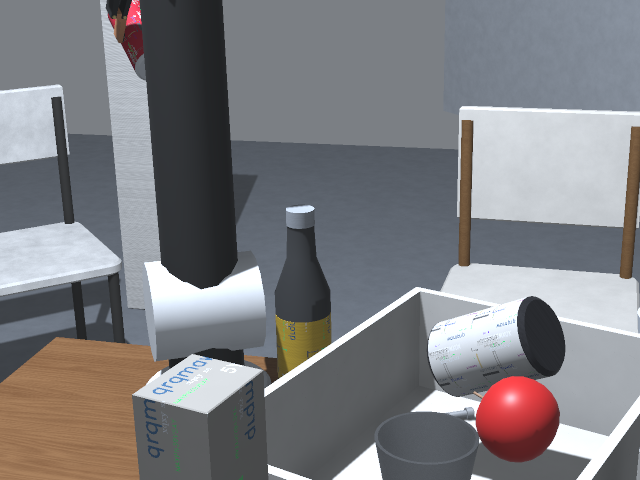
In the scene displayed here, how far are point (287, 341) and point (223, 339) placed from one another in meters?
0.071

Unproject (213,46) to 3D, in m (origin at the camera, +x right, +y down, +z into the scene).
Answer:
(-0.103, -0.188, 0.982)

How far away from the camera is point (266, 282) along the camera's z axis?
3664 millimetres

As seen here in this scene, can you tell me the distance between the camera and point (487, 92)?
600.8 centimetres

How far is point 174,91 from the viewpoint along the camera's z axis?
98.0cm

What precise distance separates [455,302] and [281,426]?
0.274 metres

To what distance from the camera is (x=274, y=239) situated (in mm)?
4117

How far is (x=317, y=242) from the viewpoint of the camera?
407.0 cm

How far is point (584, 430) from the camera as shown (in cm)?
106.2

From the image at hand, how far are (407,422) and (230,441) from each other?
0.857ft

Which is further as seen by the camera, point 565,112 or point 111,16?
point 565,112

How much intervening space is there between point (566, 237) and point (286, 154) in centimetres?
187.0

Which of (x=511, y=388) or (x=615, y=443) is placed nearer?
(x=615, y=443)

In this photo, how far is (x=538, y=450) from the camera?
0.869m

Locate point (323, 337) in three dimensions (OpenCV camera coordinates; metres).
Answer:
(0.004, 0.104, 1.081)

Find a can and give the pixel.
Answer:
(496, 346)

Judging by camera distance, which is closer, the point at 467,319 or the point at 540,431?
the point at 540,431

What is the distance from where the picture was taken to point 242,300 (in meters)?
1.044
